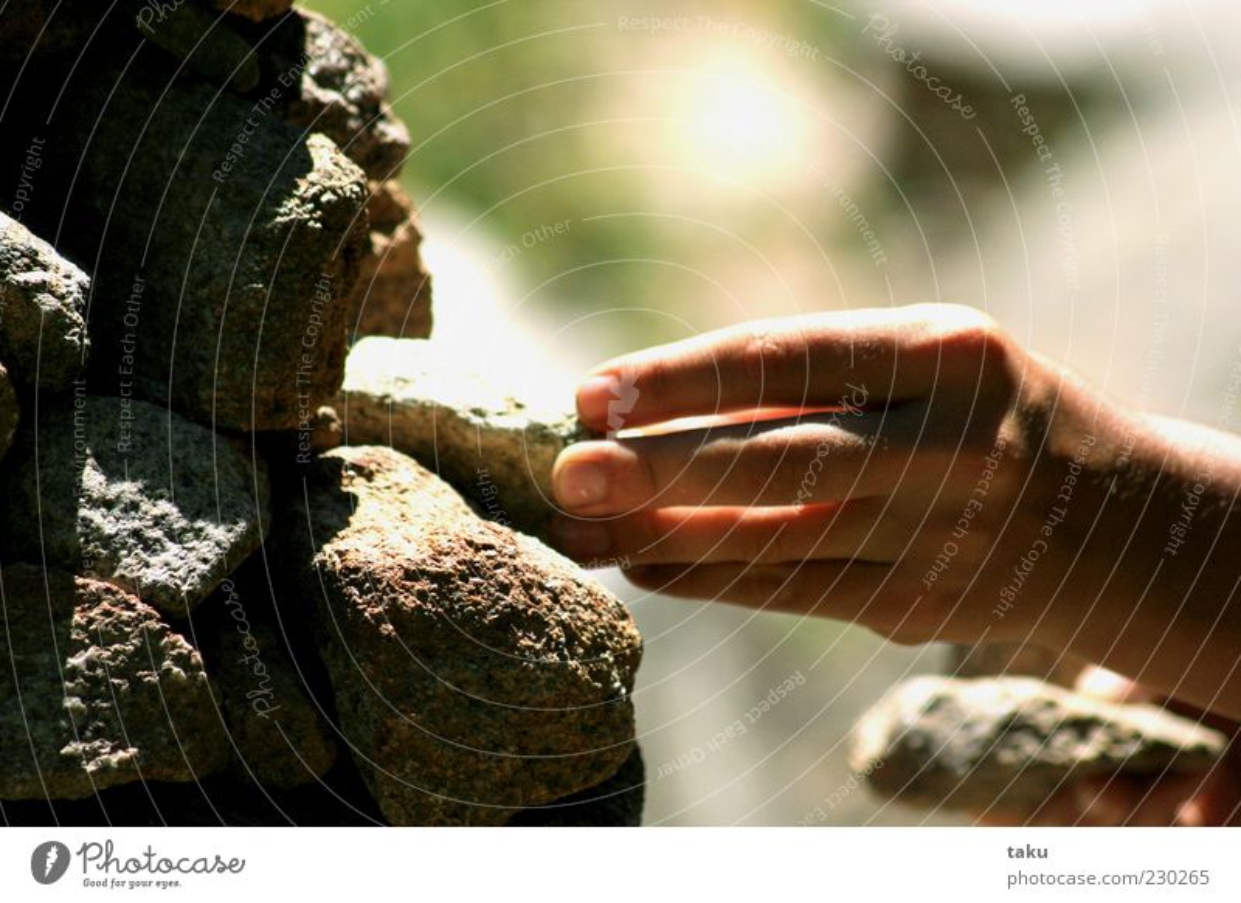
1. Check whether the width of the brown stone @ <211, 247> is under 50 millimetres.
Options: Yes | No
No
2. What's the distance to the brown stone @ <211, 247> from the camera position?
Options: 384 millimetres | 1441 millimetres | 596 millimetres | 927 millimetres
596 millimetres
